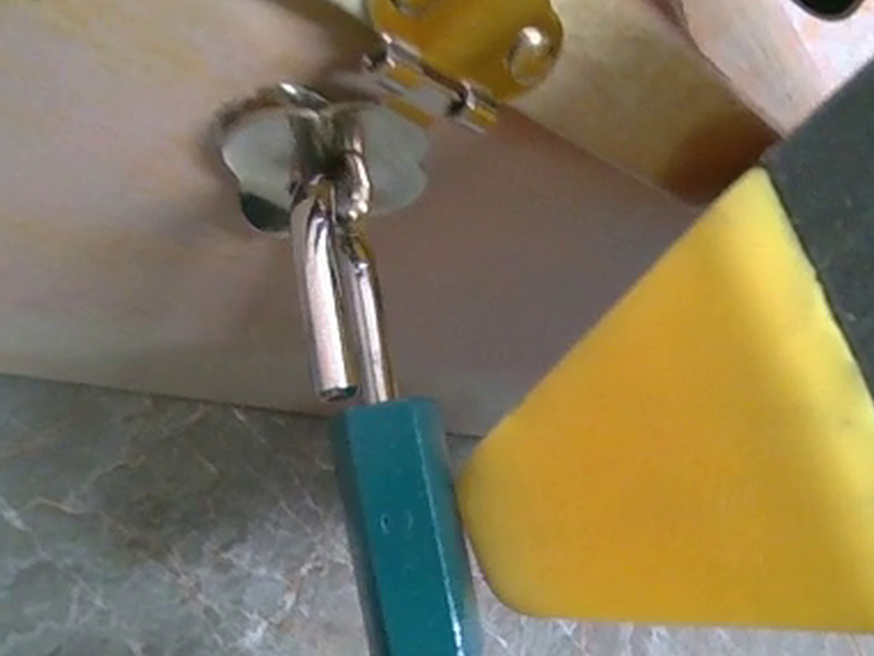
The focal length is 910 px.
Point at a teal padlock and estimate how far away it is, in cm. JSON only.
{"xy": [402, 547], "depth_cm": 8.1}
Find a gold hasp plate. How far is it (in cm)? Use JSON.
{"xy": [459, 10], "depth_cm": 6.8}
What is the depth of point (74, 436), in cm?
12.2
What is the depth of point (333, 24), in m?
0.07
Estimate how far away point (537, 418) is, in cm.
7.6
